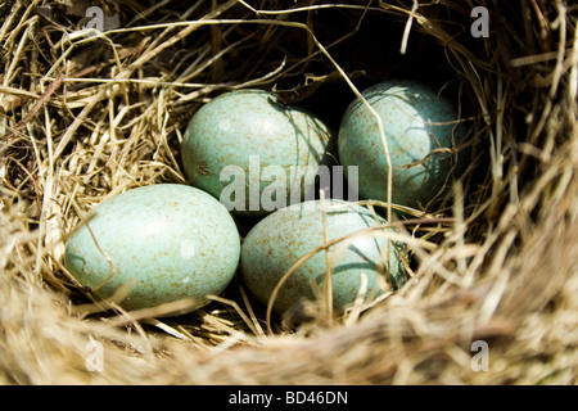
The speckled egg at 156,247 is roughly 0.019 meters across.
